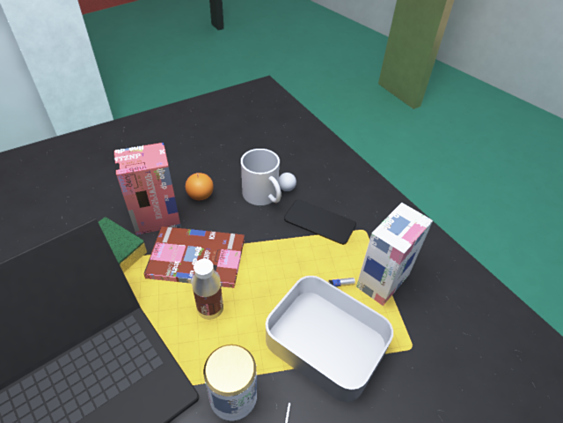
- Along the viewing direction, how far away is the box at (147, 187)? Reply in plain English.
- The depth is 0.812 metres.
- What's the camera's distance to the laptop at (81, 339)? Reply in plain English.
- Estimated at 0.716 metres.
- Tell me the distance from the viewpoint to the bottle at (207, 290). Reply in plain English.
- The camera is 0.701 metres from the bottle at (207, 290).
- Find how much deeper point (54, 149) is than point (43, 316) in this image. Reply in plain English.
- 0.400 metres farther.
